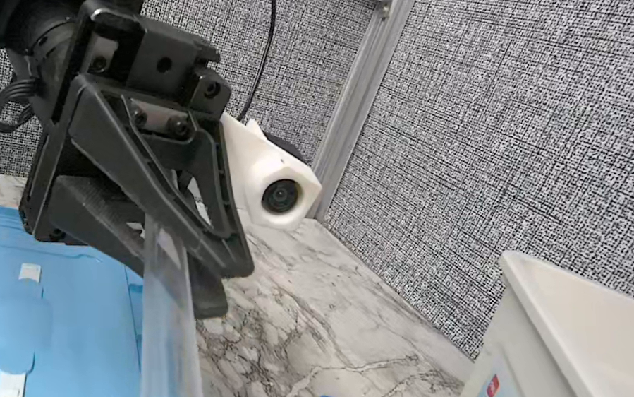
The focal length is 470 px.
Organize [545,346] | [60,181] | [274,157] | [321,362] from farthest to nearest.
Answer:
1. [321,362]
2. [545,346]
3. [274,157]
4. [60,181]

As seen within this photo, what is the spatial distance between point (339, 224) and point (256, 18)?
0.385m

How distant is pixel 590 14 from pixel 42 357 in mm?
692

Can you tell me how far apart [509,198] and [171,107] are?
1.985 ft

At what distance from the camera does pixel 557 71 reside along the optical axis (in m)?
0.692

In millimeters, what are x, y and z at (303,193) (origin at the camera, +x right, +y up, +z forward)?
(-9, 3, 252)

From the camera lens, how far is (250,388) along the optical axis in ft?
1.386

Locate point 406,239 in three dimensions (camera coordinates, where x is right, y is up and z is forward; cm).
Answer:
(12.6, -6.0, 82.5)

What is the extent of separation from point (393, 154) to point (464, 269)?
209 mm

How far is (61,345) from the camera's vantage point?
345 millimetres

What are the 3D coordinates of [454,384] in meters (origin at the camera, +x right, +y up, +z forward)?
(0.138, -0.190, 0.592)

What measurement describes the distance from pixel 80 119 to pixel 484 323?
0.654m

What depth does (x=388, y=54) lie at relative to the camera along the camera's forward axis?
2.903 feet

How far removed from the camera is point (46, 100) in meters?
0.192

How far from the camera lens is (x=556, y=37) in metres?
0.698

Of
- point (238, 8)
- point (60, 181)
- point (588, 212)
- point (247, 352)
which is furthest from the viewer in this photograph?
point (238, 8)

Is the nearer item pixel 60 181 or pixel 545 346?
pixel 60 181

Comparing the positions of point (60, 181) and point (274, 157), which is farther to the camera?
point (274, 157)

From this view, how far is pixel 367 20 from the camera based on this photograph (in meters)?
0.873

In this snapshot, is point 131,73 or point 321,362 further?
point 321,362

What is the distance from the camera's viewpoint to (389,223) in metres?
0.856

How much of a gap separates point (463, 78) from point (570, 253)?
0.267m

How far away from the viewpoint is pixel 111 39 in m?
0.170
